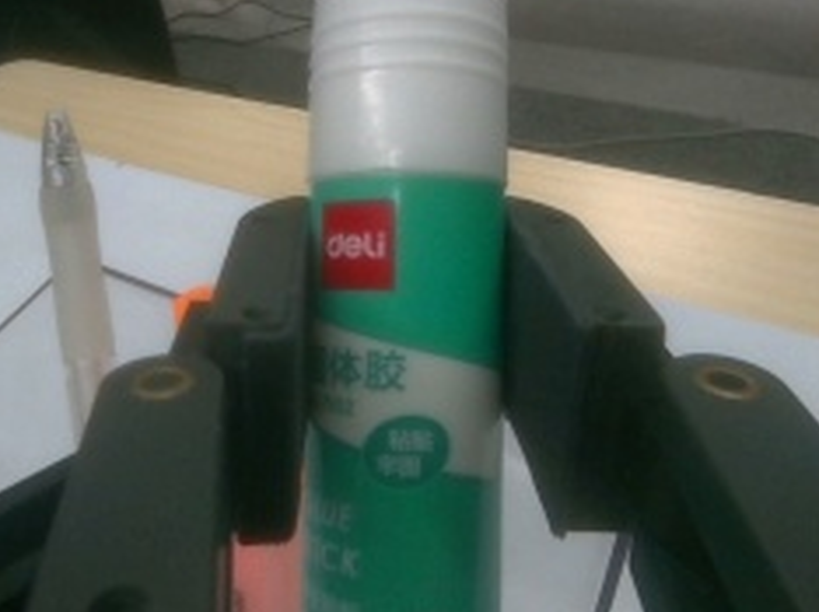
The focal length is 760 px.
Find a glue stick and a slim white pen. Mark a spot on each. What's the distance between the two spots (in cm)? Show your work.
Glue stick: pixel (411, 19), depth ≈ 8.8 cm
Slim white pen: pixel (71, 215), depth ≈ 16.2 cm
Difference in the image plane ≈ 6.9 cm
Depth difference = 16.2 - 8.8 = 7.4 cm
Straight-line distance = √(difference in the image plane² + depth difference²) = √(6.9² + 7.4²) = 10.1 cm
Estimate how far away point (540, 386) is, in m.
0.080
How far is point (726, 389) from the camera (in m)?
0.068
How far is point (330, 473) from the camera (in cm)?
8.2
